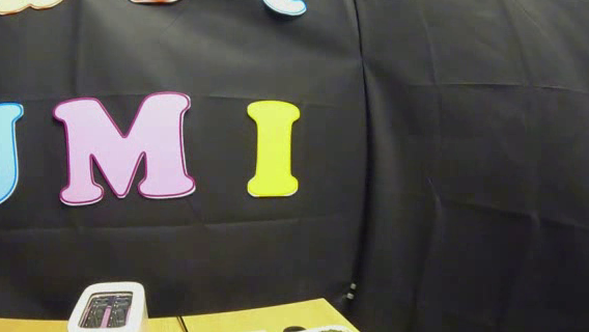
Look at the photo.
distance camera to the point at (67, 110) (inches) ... 28
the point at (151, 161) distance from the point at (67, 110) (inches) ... 11
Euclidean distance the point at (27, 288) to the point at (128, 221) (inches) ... 15
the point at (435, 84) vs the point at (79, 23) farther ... point at (435, 84)
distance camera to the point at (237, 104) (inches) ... 37
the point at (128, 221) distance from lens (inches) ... 31
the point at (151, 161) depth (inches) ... 32
